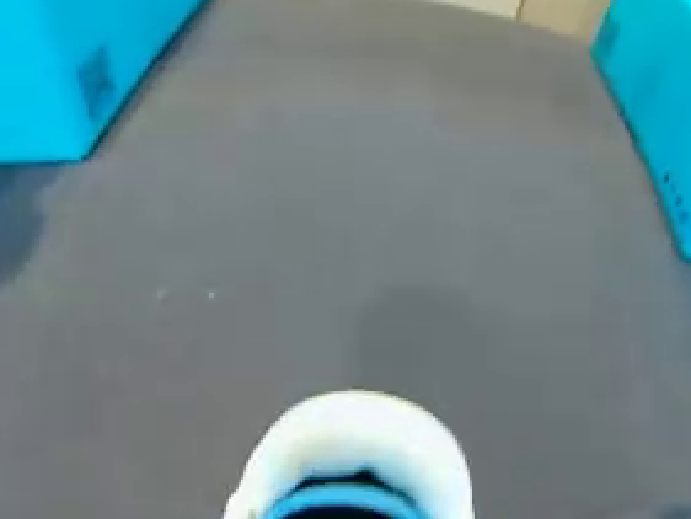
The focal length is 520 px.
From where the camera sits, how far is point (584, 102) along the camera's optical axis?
0.423 m

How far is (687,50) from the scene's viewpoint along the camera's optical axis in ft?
1.019

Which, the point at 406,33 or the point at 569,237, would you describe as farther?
the point at 406,33

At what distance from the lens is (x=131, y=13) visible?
33.3cm

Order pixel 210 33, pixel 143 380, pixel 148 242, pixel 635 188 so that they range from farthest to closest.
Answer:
pixel 210 33 → pixel 635 188 → pixel 148 242 → pixel 143 380

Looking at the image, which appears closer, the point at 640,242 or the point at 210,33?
the point at 640,242

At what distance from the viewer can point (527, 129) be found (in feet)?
1.228

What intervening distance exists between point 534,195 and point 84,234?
0.908 feet

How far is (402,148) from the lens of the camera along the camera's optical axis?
33.7 centimetres

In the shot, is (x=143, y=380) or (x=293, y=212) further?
(x=293, y=212)

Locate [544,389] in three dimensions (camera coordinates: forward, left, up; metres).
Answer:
(0.236, -0.099, -0.060)

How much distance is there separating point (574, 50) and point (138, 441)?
54.9cm

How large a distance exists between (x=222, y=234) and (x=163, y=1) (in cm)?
25.1

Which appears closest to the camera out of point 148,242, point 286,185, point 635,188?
point 148,242

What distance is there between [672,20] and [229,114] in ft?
1.157

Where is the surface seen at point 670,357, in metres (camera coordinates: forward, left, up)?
(0.259, -0.192, -0.045)

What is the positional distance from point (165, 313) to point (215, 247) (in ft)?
0.154

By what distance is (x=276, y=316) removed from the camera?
0.810 feet

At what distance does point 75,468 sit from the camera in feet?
0.621

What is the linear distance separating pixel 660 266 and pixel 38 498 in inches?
15.03

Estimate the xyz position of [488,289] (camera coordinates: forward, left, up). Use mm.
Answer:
(271, -76, -13)

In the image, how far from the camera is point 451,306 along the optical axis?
0.261 metres

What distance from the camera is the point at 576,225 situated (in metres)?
0.314
